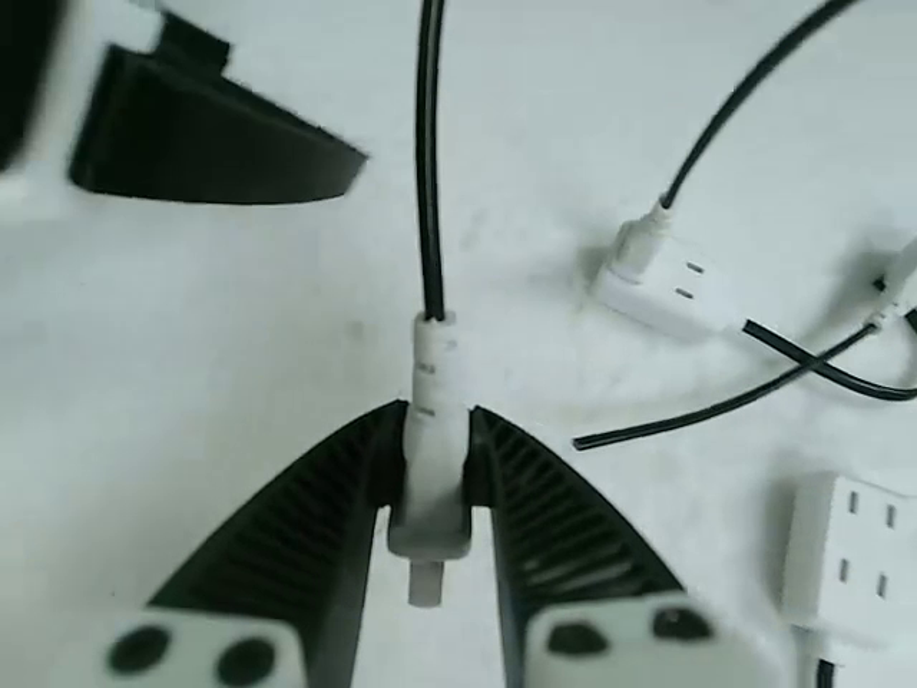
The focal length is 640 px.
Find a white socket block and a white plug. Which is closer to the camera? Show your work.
White socket block: at (848, 555), depth ≈ 21.5 cm
White plug: at (429, 460), depth ≈ 12.1 cm
Compare the depths: 12.1 < 21.5
Closer: white plug
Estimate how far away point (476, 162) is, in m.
0.296
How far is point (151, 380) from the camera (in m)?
0.246
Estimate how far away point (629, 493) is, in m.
0.239
